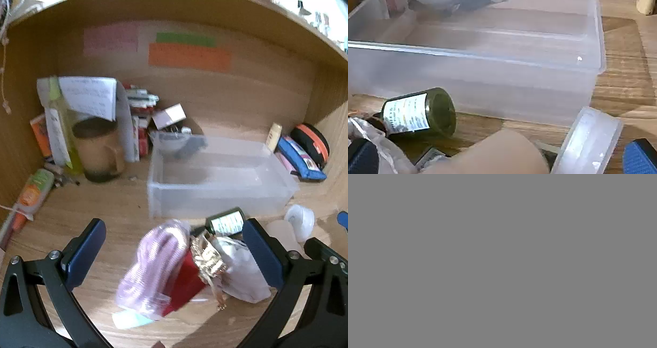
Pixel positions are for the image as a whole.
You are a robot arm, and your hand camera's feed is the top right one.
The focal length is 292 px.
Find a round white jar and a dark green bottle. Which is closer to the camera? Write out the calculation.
Round white jar: pixel (587, 155), depth ≈ 16.3 cm
Dark green bottle: pixel (422, 113), depth ≈ 21.2 cm
Compare the depths: 16.3 < 21.2
Closer: round white jar
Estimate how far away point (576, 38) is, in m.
0.359
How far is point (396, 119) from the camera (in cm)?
21.9
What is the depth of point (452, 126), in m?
0.238
